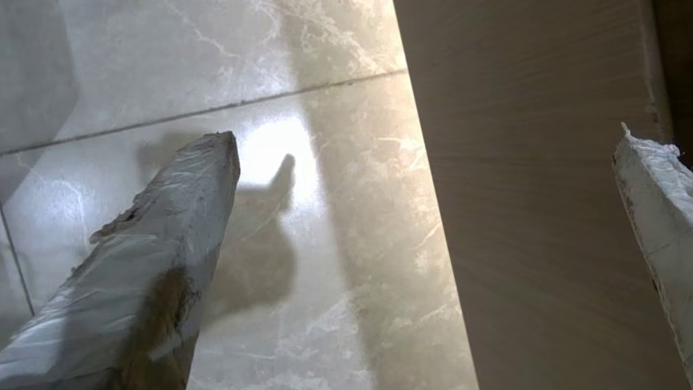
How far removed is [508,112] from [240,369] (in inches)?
18.35

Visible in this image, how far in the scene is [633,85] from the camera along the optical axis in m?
0.196

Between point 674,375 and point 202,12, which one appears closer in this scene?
point 674,375

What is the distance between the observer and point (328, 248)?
63.5 centimetres

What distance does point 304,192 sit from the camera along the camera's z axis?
627 millimetres

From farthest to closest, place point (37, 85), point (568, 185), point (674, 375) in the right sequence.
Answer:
1. point (37, 85)
2. point (568, 185)
3. point (674, 375)

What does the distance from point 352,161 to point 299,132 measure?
7.3 centimetres

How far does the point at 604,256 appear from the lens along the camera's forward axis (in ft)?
0.787

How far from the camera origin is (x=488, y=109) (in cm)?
31.6

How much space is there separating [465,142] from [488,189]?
3.9cm

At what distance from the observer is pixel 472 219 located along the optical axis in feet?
1.238

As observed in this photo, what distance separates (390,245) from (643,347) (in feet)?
1.404

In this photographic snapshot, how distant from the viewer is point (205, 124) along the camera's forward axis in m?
0.603

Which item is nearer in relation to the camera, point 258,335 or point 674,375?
point 674,375

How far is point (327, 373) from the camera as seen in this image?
0.641 meters

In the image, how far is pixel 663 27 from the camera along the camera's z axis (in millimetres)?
180

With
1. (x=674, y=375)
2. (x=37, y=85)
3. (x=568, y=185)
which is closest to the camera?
(x=674, y=375)

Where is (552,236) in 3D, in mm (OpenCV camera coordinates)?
(115, 24, 282)

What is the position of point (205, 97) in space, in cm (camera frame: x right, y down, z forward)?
(-16.0, -11.0, 60.0)

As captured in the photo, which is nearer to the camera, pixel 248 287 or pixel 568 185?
pixel 568 185

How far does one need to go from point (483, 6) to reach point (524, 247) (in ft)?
0.479

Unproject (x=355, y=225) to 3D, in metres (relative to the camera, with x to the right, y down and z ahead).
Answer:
(0.012, 0.038, 0.640)
